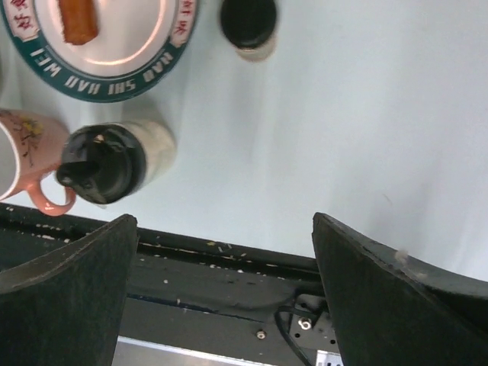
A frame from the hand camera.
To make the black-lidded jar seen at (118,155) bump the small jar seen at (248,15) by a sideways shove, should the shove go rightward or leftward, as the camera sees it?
Rightward.
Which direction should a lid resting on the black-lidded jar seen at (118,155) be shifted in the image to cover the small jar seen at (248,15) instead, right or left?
Right.
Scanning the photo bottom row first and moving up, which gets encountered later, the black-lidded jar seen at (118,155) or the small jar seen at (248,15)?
The small jar.
